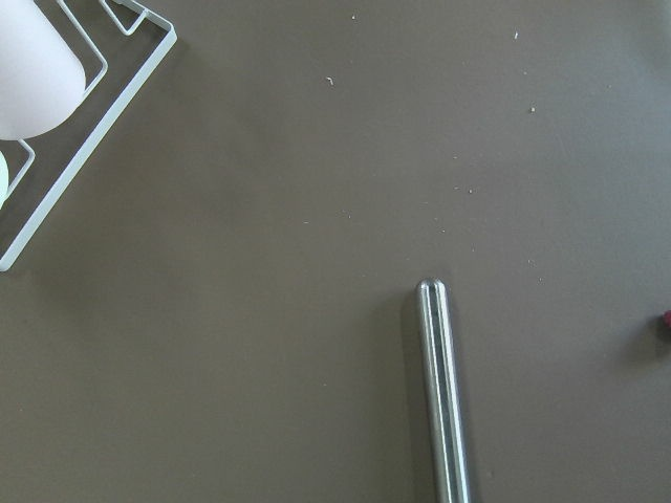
> Quick one: the spot at [375, 195] or the spot at [139, 445], which is farther out from the camera?
the spot at [375, 195]
> please estimate depth for the spot at [280, 259]
In mm, please.
373 mm
> Find the depth of the steel muddler located at [446, 388]. In mm, please.
359 mm
> Distance, the spot at [264, 352] to the steel muddler located at [446, 388], in mm?
136 mm
> Can you measure the spot at [84, 377] to the spot at [280, 259], in mm?
160 mm
> From this vantage point, how far off is the spot at [264, 352], in mm?
359 mm
